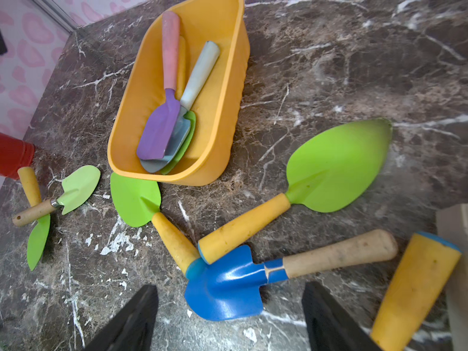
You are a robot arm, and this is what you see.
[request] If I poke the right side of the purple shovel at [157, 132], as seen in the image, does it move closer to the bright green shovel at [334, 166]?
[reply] no
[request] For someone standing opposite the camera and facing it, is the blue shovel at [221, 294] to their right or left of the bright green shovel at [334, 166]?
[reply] right
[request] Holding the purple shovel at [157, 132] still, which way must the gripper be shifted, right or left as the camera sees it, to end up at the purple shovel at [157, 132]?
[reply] left
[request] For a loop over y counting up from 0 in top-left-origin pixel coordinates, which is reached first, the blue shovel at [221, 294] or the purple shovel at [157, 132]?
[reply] the purple shovel
